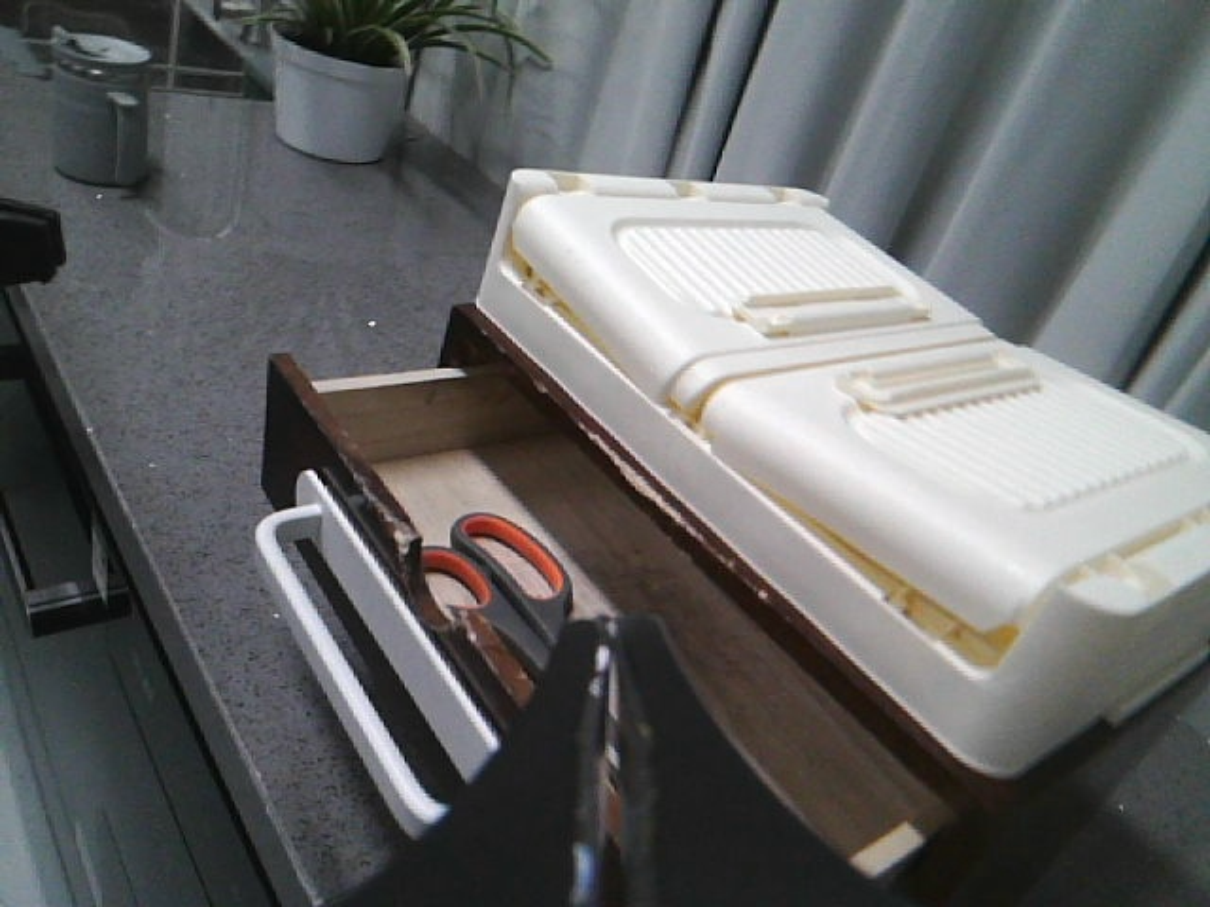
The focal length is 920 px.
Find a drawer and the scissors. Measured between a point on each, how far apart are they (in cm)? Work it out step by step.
Drawer: pixel (418, 448), depth ≈ 49.7 cm
Scissors: pixel (494, 558), depth ≈ 43.2 cm
Offset across the image ≈ 7.0 cm
Depth offset = 49.7 - 43.2 = 6.5 cm
Distance = sqrt(offset across the image^2 + depth offset^2) = sqrt(7.0^2 + 6.5^2) = 9.6 cm
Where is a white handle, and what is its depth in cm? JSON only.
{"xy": [467, 737], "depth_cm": 31.3}
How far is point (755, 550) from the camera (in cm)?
35.9
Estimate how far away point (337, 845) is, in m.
0.444
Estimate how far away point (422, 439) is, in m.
0.496
